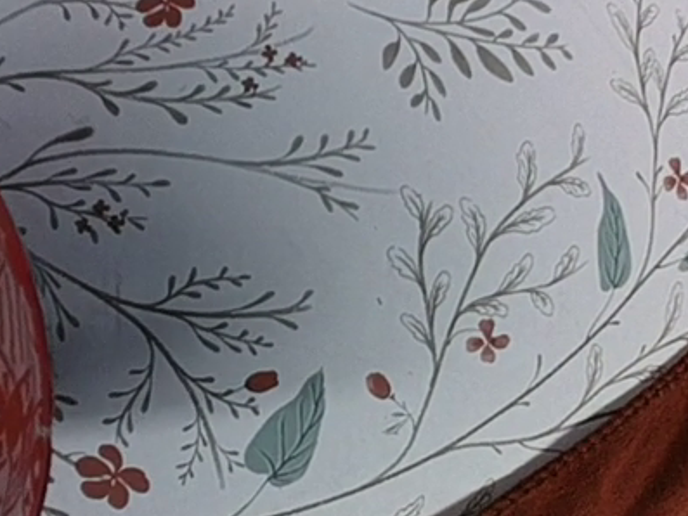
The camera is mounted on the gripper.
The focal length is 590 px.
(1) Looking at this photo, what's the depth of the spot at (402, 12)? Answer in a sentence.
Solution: Its depth is about 15.6 centimetres.
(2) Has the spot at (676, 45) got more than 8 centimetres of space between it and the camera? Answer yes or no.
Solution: yes
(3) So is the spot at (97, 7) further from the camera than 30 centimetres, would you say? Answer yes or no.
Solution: no
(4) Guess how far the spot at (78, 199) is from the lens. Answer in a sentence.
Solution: The spot at (78, 199) sits about 14.1 centimetres away.
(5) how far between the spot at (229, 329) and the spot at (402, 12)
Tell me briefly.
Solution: ~9.9 centimetres
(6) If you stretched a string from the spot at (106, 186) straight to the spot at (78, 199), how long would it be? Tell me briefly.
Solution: Close to 0.8 centimetres.
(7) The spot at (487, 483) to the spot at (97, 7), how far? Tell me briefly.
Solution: roughly 17.3 centimetres
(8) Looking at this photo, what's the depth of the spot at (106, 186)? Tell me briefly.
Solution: Roughly 14.2 centimetres from the viewpoint.
